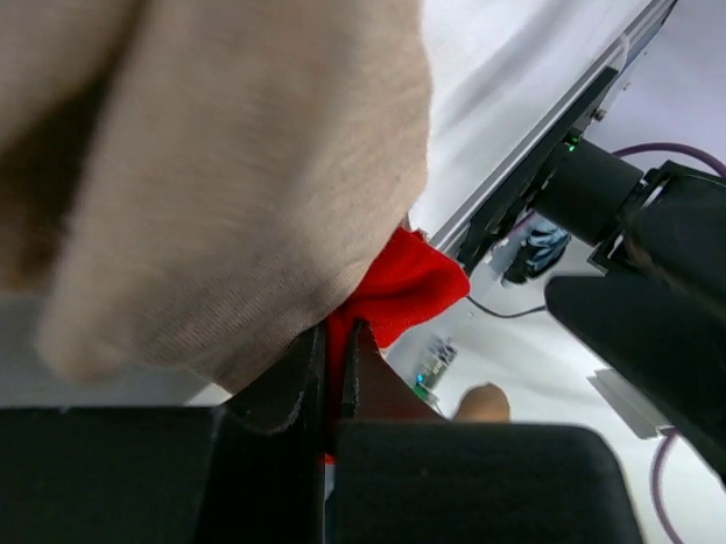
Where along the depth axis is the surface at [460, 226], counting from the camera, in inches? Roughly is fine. Estimated at 11 inches.
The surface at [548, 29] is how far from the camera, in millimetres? It's about 181 millimetres away.
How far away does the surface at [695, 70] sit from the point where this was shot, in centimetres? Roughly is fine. Somewhere near 49 centimetres.
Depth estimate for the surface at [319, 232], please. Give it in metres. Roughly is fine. Roughly 0.10 metres.
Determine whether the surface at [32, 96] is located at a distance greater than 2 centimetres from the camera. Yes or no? Yes.
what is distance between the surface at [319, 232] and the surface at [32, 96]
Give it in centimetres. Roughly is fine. The distance is about 6 centimetres.
